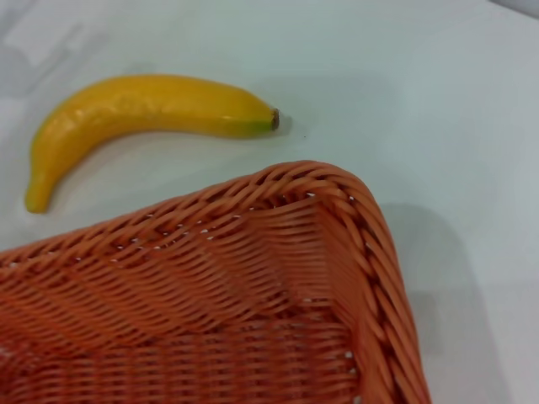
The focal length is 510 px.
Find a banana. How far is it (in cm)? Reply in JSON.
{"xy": [143, 114], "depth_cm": 35.3}
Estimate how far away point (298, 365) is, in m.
0.282
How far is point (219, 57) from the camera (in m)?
0.394
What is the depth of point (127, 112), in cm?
35.5
